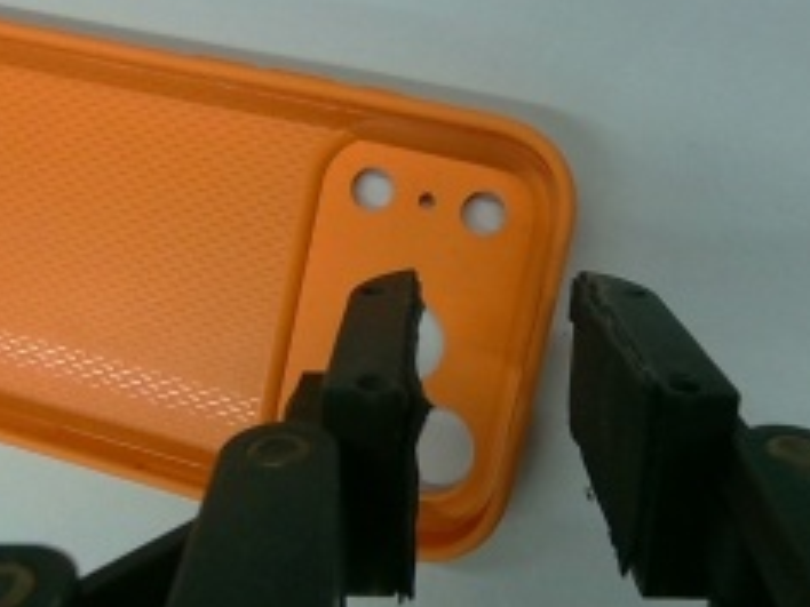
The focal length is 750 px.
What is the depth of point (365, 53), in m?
0.13
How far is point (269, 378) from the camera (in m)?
0.14
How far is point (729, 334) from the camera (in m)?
0.13
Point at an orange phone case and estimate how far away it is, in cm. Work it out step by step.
Location: (63, 231)
Endpoints: (93, 464), (181, 55)
Size in pixels = sqrt((181 - 93)^2 + (464 - 55)^2) = 418 px
Actual size ≈ 7.7 cm
Depth = focal length * actual size / size in pixels = 750 * 7.7 / 418 = 13.8 cm
